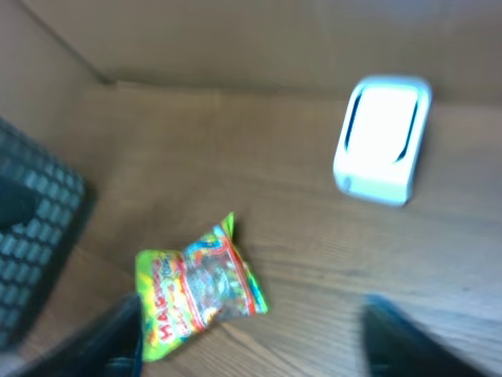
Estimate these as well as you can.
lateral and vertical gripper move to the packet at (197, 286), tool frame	left: 0.074m; down: 0.239m
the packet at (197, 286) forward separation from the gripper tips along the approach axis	0.286m
